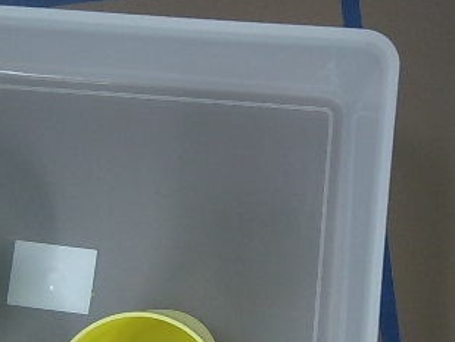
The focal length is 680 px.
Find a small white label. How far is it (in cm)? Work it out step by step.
Pixel: (52, 276)
Opposite edges: (10, 272), (92, 282)
Size in pixels = √((92 − 10)² + (282 − 272)²) = 83 px
Actual size ≈ 4.5 cm
Distance = focal length × actual size / size in pixels = 680 × 4.5 / 83 = 36.9 cm
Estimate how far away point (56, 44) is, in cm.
31.6
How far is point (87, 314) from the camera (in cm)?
37.3
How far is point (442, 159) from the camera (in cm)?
37.4
